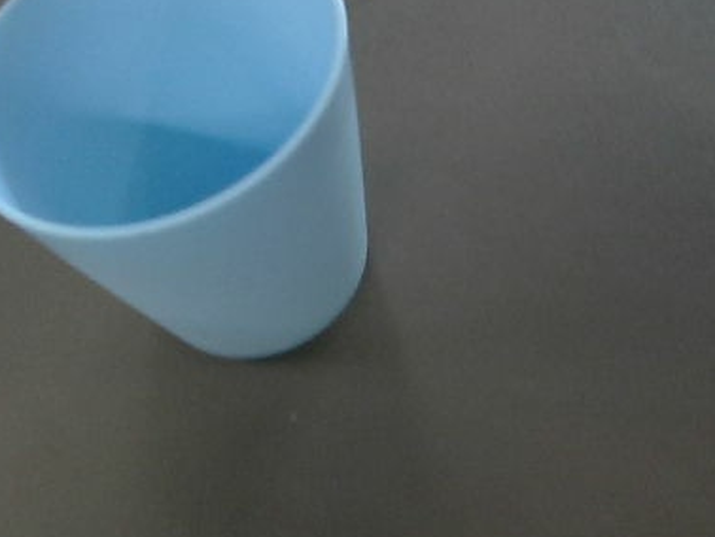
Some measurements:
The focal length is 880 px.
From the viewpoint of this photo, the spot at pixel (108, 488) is 215 millimeters away.
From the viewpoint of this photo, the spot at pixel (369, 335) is 220 millimeters away.
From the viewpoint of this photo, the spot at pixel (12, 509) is 217 millimeters away.
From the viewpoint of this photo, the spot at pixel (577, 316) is 215 millimeters away.
